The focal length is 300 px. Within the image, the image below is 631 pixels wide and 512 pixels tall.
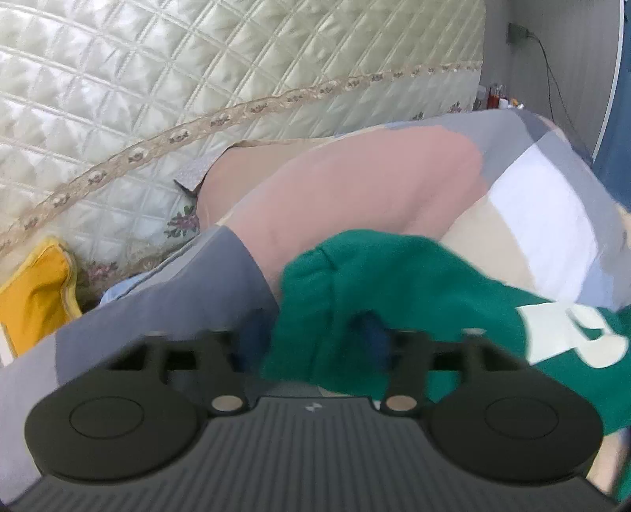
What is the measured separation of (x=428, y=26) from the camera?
44.6 cm

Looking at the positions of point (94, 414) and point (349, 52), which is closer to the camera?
point (94, 414)

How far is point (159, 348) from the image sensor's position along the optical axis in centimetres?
8.2

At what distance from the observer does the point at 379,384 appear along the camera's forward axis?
150 mm

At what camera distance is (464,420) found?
50 millimetres

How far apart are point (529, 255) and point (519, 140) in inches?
6.06

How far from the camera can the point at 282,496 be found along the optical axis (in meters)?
0.036

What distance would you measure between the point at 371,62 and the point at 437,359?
0.511 meters

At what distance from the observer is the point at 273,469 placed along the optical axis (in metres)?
0.042

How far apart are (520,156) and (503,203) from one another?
8.5 centimetres

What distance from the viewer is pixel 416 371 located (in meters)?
0.073

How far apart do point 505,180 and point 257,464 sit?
339 millimetres

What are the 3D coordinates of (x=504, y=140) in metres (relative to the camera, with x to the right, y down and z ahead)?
(0.228, -0.133, 0.285)

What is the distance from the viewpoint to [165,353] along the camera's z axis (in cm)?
8.1

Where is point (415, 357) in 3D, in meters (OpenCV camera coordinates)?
(0.030, 0.032, 0.081)

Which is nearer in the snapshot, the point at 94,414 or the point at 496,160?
the point at 94,414

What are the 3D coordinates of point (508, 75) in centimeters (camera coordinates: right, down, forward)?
(73.0, -66.1, 79.4)

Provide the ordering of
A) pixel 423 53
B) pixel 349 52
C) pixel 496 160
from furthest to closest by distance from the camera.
pixel 423 53
pixel 349 52
pixel 496 160

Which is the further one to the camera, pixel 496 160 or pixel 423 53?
pixel 423 53

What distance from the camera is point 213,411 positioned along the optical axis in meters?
0.057

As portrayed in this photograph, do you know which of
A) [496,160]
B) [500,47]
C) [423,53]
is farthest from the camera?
[500,47]

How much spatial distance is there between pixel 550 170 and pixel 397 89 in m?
0.341

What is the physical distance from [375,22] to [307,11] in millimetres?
143
